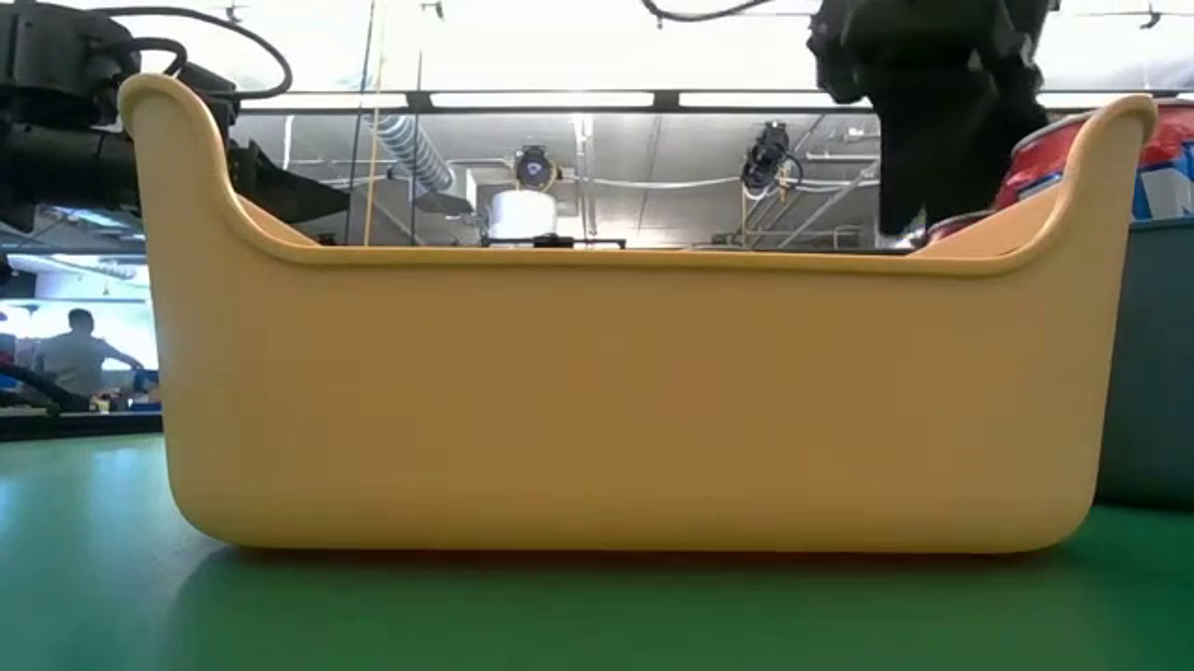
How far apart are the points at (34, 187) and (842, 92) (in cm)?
52.7
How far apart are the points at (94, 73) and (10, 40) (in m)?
0.054
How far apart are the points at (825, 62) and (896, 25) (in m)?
0.095
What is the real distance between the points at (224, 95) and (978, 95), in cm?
47.9
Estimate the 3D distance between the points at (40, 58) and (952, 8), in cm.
53.6
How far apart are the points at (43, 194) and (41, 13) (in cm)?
12.0
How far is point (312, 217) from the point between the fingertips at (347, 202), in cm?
3.0
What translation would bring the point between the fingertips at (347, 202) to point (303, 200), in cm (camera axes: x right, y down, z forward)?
-2.4, 0.4, -2.6
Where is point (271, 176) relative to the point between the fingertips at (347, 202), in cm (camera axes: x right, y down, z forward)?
-4.2, -1.2, -3.7
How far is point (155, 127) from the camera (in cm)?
42.4
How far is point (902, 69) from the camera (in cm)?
27.6
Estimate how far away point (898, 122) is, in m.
0.296
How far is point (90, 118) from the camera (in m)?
0.428
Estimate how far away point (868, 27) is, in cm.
26.8
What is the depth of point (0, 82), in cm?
39.4
